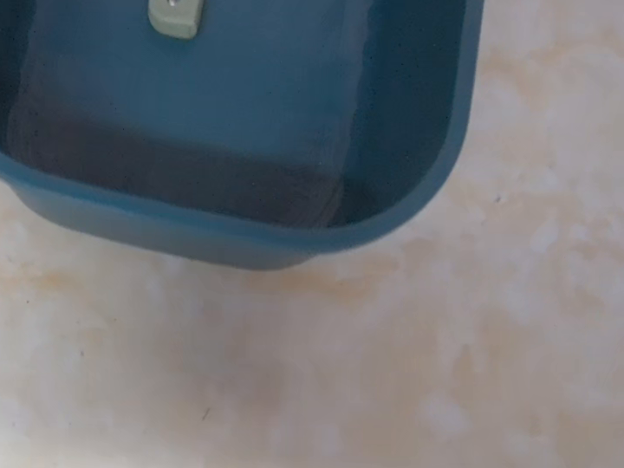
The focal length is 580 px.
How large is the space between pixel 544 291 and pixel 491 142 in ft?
0.201

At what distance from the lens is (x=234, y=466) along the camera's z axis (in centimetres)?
21.5

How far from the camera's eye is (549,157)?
294 mm

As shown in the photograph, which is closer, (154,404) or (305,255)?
(305,255)

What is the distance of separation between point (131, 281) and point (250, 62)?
0.101 metres

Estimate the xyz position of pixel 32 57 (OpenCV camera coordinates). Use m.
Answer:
(-0.115, -0.071, 0.236)

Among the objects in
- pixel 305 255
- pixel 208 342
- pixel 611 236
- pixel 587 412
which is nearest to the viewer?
pixel 305 255

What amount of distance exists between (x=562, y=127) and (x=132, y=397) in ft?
0.683

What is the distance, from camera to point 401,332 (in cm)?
25.2

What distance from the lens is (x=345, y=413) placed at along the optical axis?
23.5cm

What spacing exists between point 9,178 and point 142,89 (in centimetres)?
10.4

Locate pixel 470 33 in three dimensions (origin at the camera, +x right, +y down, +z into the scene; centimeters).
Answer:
(4.2, -5.4, 21.1)

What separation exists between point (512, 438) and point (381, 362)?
0.180ft

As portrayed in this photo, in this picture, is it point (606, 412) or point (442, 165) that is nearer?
point (442, 165)

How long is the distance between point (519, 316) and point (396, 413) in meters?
0.062

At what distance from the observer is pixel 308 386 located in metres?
0.234

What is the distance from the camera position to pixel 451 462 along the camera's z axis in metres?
0.241

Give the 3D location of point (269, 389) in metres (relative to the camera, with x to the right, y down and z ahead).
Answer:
(-0.016, 0.056, 0.229)

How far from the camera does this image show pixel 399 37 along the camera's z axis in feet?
0.829

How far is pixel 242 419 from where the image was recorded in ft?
0.727

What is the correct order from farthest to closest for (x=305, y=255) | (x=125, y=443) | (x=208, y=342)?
(x=208, y=342), (x=125, y=443), (x=305, y=255)

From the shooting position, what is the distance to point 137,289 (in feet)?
0.737
